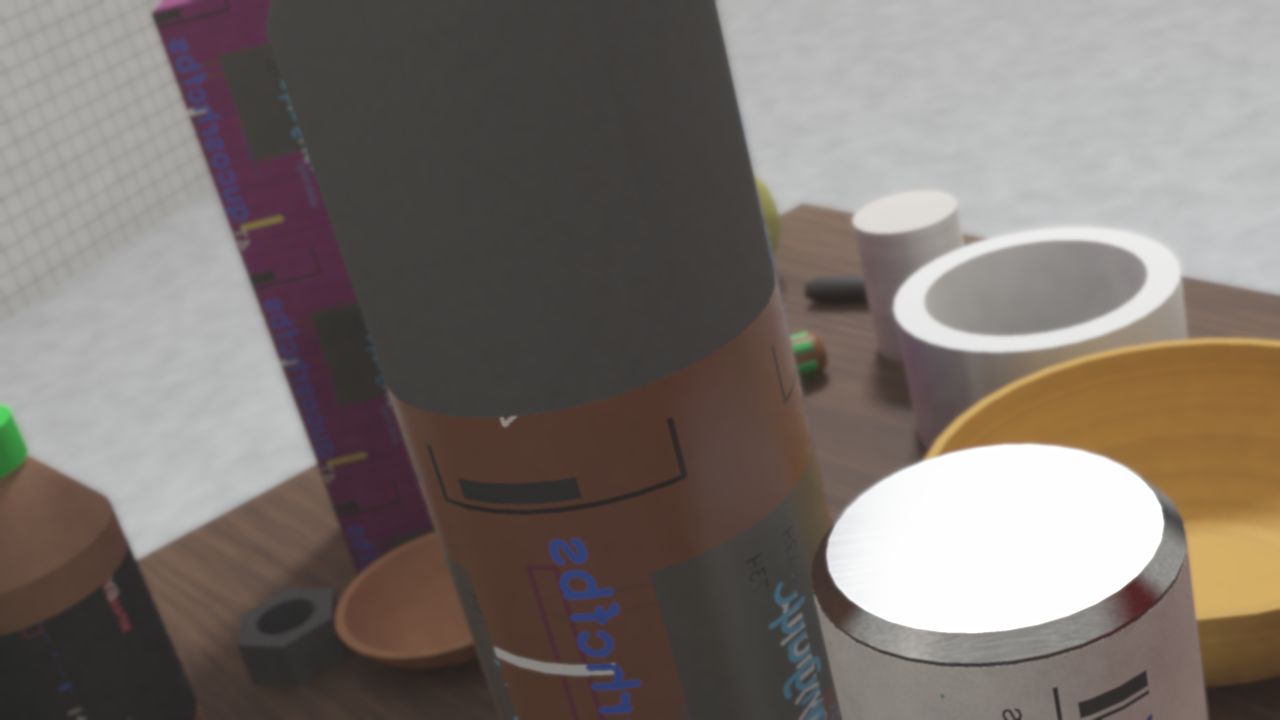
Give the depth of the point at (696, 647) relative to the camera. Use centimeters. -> approximately 34.5 centimeters
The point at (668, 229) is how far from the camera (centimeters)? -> approximately 31.3 centimeters
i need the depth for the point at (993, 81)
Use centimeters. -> approximately 367.3 centimeters
